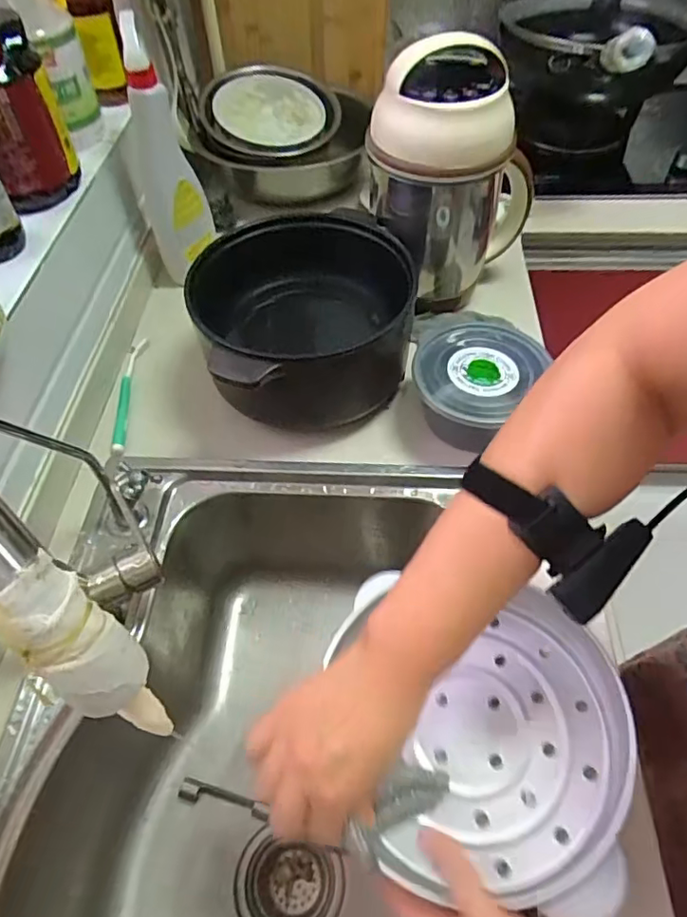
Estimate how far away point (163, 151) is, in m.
0.71
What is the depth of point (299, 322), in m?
0.60
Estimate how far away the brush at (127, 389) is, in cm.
69.4
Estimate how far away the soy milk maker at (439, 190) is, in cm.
67.6
